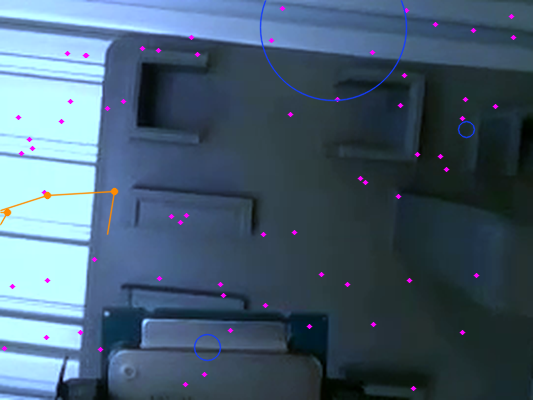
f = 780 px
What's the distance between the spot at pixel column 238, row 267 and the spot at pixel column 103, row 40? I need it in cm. 12.7 centimeters
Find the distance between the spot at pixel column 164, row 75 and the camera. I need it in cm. 36.5 centimeters
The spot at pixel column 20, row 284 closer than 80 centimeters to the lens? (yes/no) Yes
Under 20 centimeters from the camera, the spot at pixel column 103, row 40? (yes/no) No
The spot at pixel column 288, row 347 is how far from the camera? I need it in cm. 16.4 centimeters
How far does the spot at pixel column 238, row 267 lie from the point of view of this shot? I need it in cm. 37.6 centimeters
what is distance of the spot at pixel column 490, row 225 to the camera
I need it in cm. 25.4 centimeters
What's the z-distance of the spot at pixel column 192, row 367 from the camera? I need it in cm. 15.6 centimeters
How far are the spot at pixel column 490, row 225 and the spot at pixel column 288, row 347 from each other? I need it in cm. 11.3 centimeters
